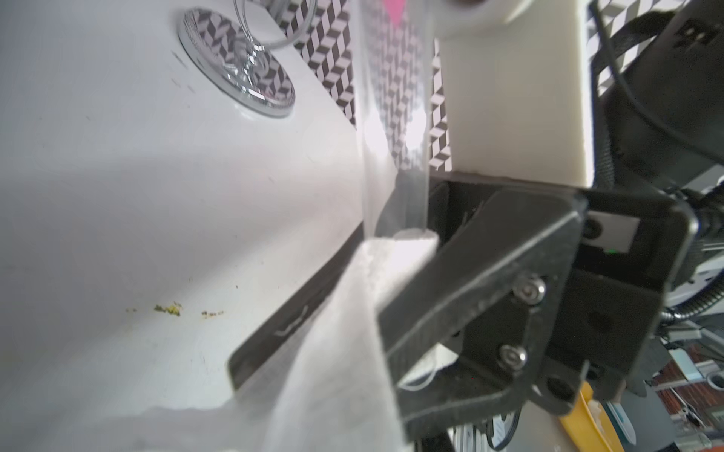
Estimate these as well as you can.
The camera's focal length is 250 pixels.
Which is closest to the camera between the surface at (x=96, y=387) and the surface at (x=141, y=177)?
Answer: surface at (x=96, y=387)
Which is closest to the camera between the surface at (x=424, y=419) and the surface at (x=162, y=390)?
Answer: surface at (x=424, y=419)
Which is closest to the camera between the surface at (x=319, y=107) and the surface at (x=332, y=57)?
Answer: surface at (x=319, y=107)
